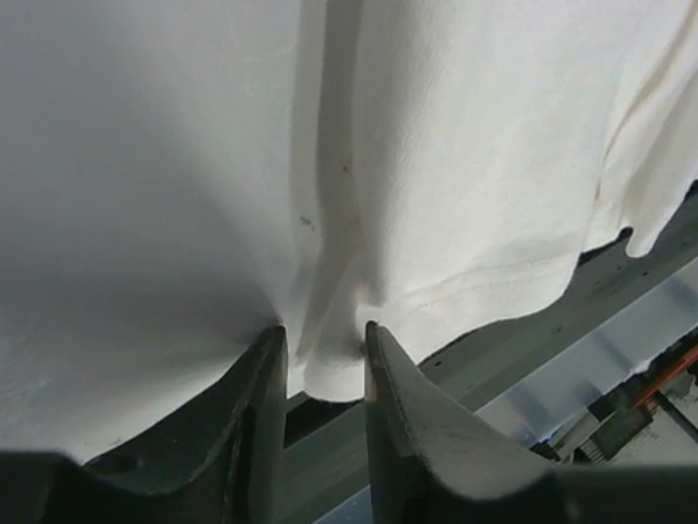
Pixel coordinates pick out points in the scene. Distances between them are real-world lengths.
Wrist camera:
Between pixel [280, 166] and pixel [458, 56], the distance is 3 centimetres.
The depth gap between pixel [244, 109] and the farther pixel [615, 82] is 4 centimetres.
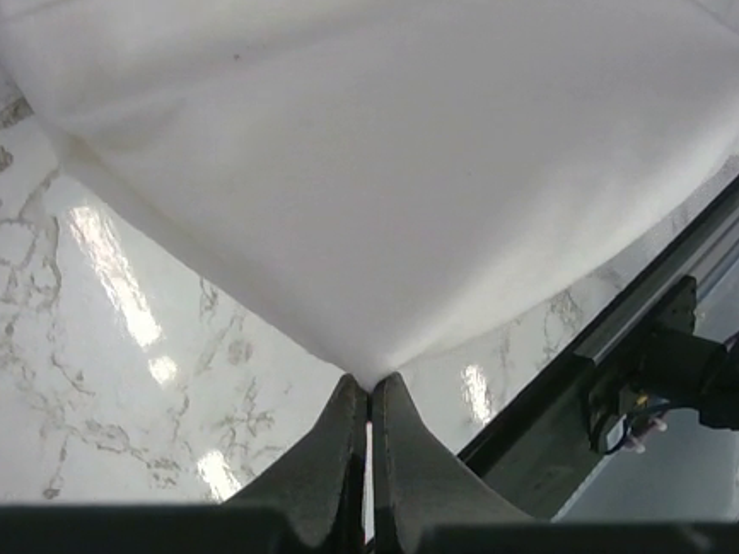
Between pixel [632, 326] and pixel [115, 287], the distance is 45 centimetres.
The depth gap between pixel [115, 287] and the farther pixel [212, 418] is 5 centimetres.
